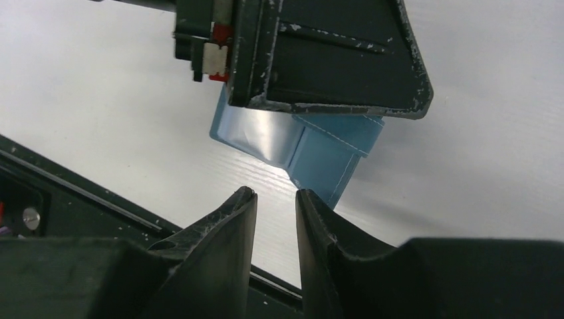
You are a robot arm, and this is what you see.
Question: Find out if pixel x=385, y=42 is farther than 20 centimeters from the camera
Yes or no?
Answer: No

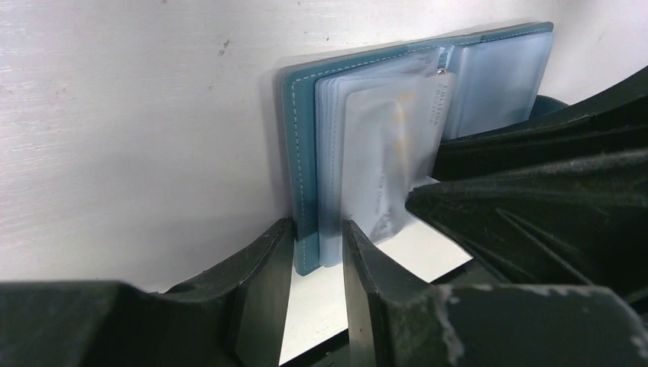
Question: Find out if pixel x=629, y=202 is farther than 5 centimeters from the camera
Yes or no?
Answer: Yes

